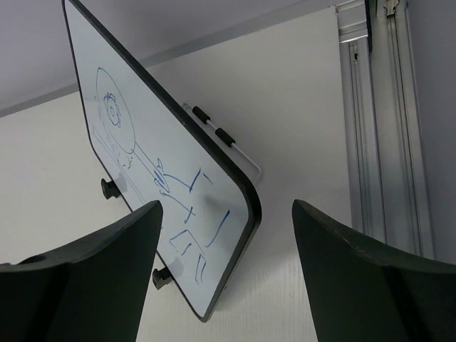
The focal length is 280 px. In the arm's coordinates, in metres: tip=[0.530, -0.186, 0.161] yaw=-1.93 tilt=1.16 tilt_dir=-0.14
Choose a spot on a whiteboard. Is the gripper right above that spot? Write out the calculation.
Whiteboard: pixel (157, 154)
Spot straight below the gripper: (230, 208)
Error right in the image ≈ -0.073 m
Error up in the image ≈ 0.047 m
Image right, in the arm's axes = (cos(yaw), sin(yaw)) = (cos(-1.93), sin(-1.93)) = (-0.352, -0.936)
Image up, in the arm's axes = (-sin(yaw), cos(yaw)) = (0.936, -0.352)
Move = error right × image right + error up × image up = -0.073 × (-0.352, -0.936) + 0.047 × (0.936, -0.352) = (0.070, 0.052) m
Target = tip + move = (0.530, -0.186) + (0.070, 0.052) = (0.600, -0.134) m
Distance to move = √(0.070² + 0.052²) = 0.087 m
Lined up (within 0.02 m)? 0.087 ≥ 0.02, so no
